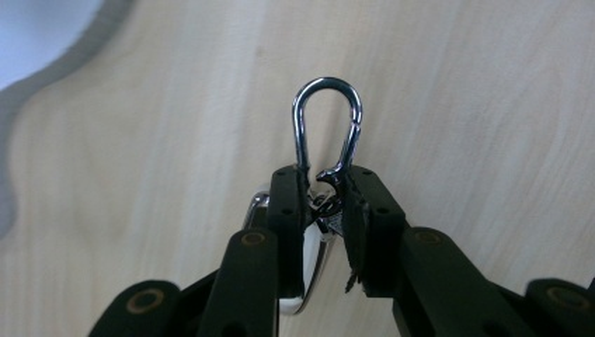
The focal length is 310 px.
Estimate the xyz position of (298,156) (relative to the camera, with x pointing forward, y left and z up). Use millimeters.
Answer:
(108, 0, 4)

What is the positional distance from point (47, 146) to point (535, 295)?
0.20m

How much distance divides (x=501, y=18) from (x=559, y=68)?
0.110 feet

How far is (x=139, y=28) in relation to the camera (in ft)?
0.45

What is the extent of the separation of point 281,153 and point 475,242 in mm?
106

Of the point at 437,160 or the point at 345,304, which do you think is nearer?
the point at 437,160

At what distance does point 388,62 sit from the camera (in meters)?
0.14

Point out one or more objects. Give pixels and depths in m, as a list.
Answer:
- silver snap hook (327, 120): 0.142 m

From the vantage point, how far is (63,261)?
169 mm

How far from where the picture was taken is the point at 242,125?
0.14 meters

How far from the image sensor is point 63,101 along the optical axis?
147mm

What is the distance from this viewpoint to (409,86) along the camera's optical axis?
0.448ft

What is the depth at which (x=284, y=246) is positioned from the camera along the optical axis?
0.08 m

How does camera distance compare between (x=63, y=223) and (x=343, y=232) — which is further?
(x=63, y=223)

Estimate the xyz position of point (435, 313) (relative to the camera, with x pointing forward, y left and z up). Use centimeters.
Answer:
(5.1, -2.3, -2.4)

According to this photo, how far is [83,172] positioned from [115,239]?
0.04 meters

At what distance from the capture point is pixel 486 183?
14.4 cm

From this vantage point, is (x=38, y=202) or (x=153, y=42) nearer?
(x=153, y=42)
